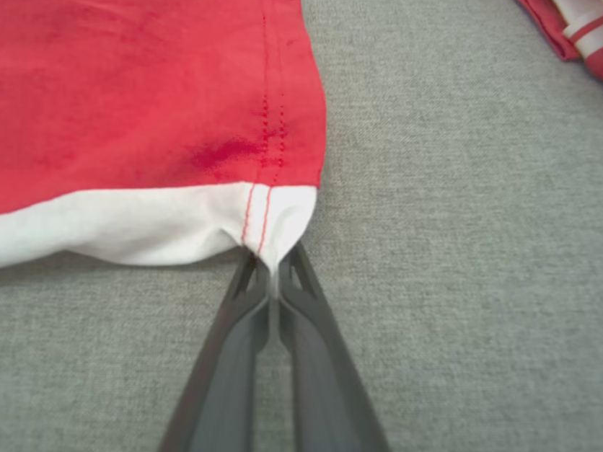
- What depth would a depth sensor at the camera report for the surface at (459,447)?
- Approximately 0.089 metres.
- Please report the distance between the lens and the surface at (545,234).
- Approximately 0.115 metres.
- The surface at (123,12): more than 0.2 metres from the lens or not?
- No.
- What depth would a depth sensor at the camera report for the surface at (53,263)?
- Approximately 0.102 metres.
